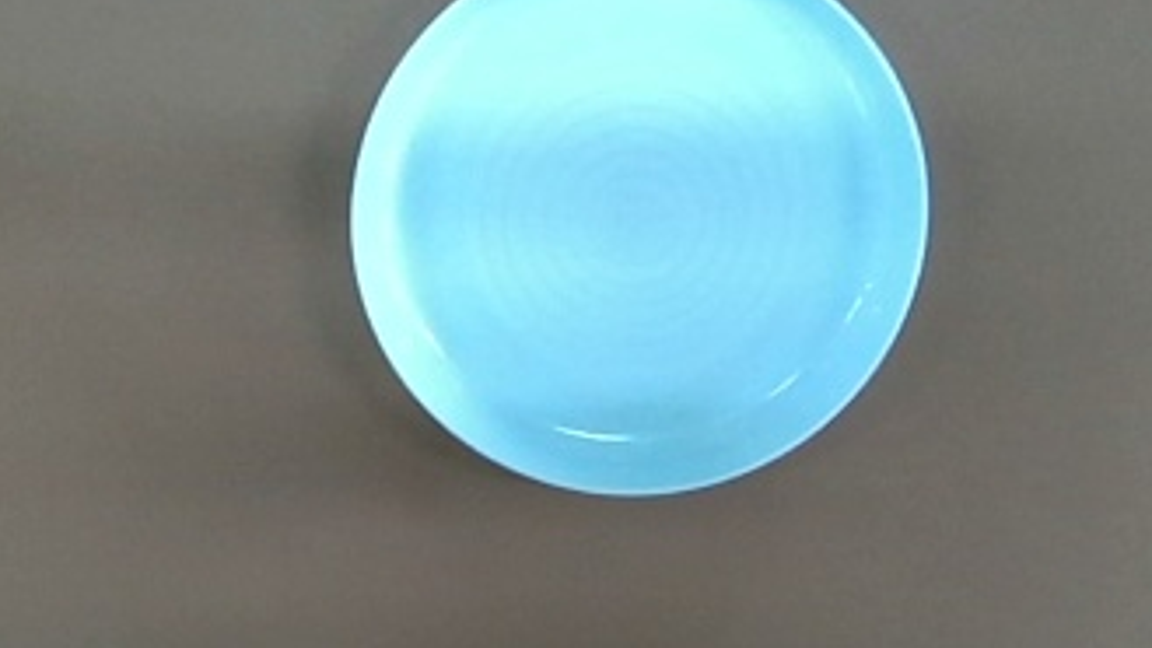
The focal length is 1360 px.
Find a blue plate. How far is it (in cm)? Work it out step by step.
Pixel: (639, 204)
Opposite edges: (351, 213), (929, 213)
Apparent size = 929 - 351 = 578 px
Physical size ≈ 18.6 cm
Distance from the camera = focal length * physical size / apparent size = 1360 * 18.6 / 578 = 43.8 cm
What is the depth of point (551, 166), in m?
0.442
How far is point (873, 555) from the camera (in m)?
0.493
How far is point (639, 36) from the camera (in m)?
0.427
